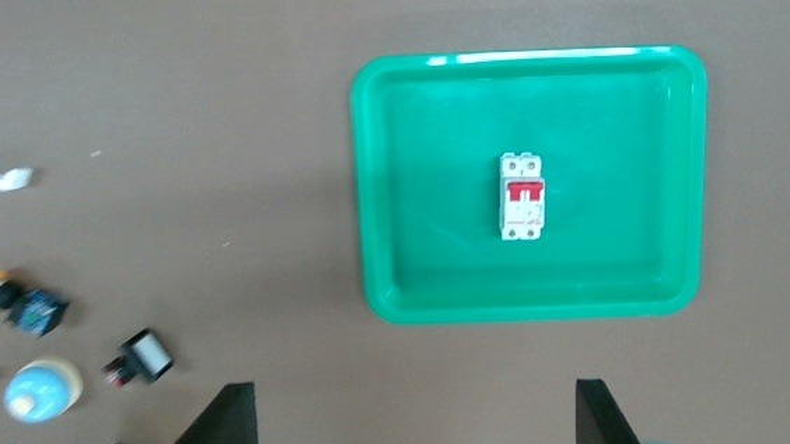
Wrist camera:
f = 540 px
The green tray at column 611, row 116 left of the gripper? No.
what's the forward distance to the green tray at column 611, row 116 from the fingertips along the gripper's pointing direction That'd be 38.2 cm.
